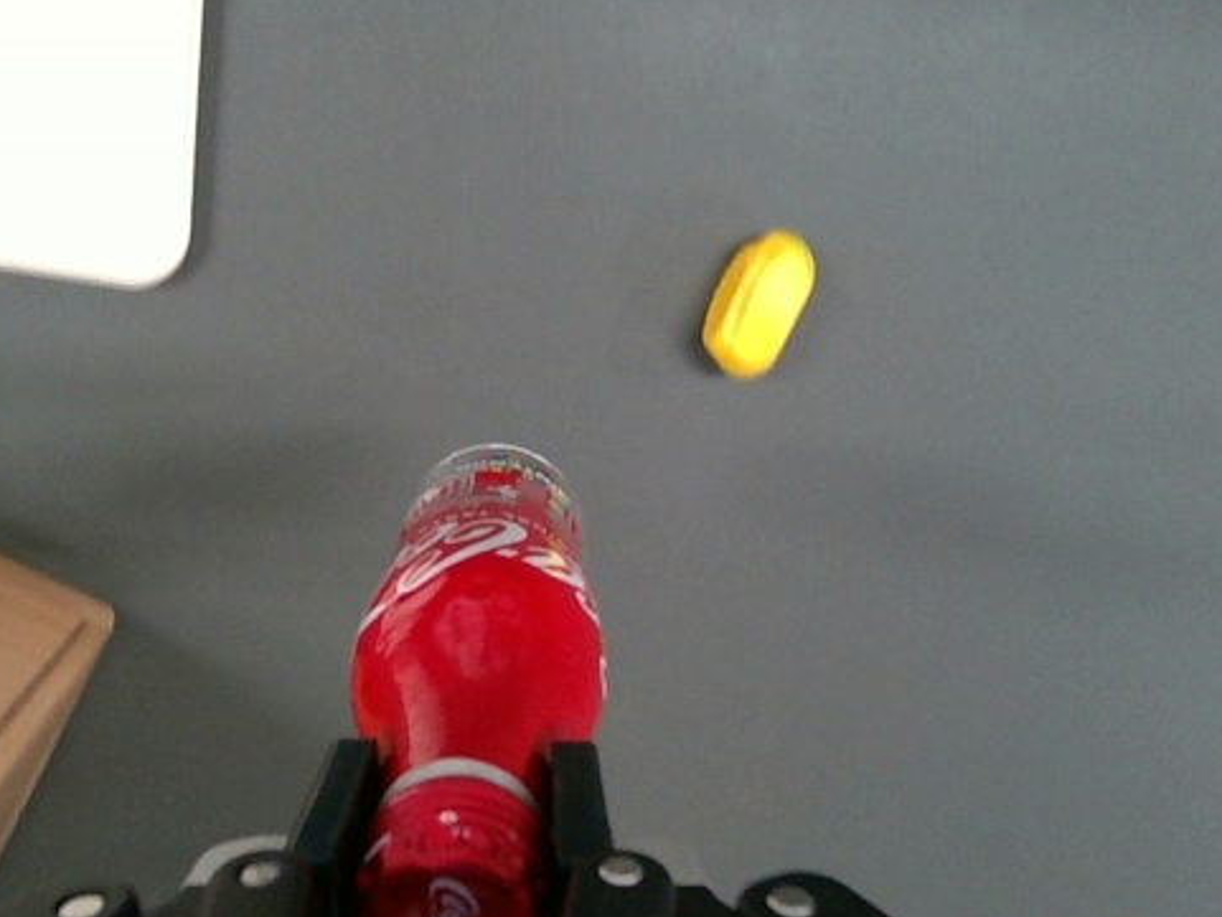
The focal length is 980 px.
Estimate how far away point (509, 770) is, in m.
0.141
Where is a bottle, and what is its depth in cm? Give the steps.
Pixel: (481, 669)
Opposite edges: (363, 735), (587, 737)
Apparent size = sqrt((587 - 363)^2 + (737 - 735)^2) = 224 px
Real size: about 3.7 cm
Depth = focal length * real size / apparent size = 980 * 3.7 / 224 = 16.2 cm
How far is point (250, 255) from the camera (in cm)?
54.6
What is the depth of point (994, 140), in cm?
54.4
